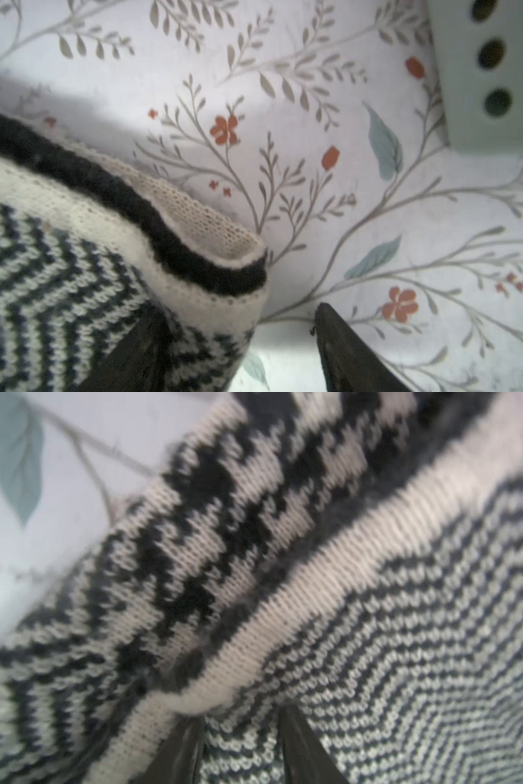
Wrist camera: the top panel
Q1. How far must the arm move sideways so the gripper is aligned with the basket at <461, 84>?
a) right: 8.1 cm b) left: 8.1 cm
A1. a) right: 8.1 cm

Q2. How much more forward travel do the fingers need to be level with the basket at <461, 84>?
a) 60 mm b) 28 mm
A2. b) 28 mm

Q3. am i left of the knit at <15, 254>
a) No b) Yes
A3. a) No

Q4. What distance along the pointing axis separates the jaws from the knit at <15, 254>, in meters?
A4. 0.009 m.

